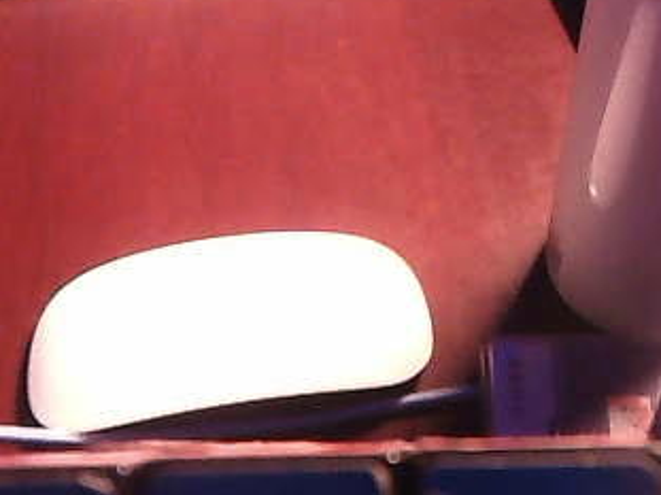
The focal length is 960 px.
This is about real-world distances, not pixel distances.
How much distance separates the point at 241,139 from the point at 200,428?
0.414ft

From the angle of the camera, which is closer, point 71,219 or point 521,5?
point 71,219

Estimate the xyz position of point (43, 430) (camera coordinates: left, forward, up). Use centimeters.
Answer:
(7.7, 26.7, -5.0)

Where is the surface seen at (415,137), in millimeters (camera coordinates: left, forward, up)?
(-31, 353, 40)

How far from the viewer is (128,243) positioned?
0.32m

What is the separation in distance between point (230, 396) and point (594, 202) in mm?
112

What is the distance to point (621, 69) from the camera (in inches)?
8.96

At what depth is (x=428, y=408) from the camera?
27.3cm

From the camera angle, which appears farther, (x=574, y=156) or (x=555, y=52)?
(x=555, y=52)

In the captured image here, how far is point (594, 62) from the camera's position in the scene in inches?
9.45

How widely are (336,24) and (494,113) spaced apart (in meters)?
0.08

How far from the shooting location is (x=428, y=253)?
0.31 m

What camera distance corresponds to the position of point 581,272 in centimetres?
27.8

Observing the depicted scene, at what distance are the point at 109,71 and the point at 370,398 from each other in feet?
0.60

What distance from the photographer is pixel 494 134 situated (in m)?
0.35

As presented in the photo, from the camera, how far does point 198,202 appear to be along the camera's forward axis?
0.33m

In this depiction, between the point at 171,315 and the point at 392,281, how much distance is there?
0.07m

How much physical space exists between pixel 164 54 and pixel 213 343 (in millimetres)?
156

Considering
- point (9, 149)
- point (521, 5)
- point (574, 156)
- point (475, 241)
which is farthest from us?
point (521, 5)

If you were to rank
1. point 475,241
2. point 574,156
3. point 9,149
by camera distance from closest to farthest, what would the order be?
point 574,156, point 475,241, point 9,149

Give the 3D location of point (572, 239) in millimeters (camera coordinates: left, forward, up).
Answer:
(-71, 278, 3)

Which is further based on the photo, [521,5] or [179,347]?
[521,5]

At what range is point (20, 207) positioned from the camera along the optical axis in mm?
336
